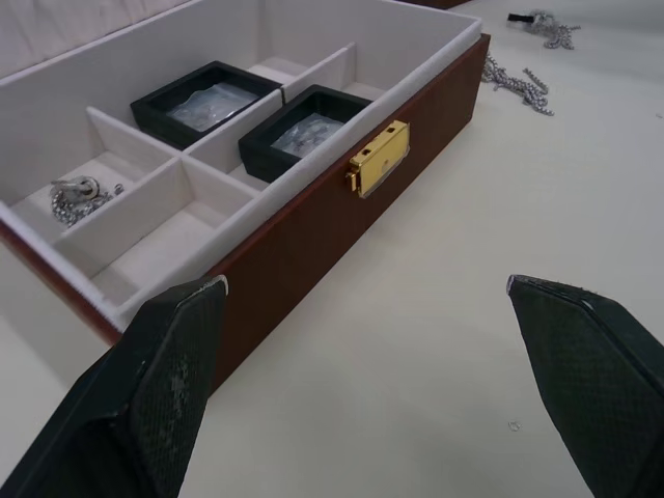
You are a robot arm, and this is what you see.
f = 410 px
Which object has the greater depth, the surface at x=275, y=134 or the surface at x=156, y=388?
The surface at x=275, y=134.
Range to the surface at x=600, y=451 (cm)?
6.9 cm.
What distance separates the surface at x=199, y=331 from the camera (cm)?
8.2 cm.
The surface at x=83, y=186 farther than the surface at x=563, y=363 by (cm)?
13.5 cm.
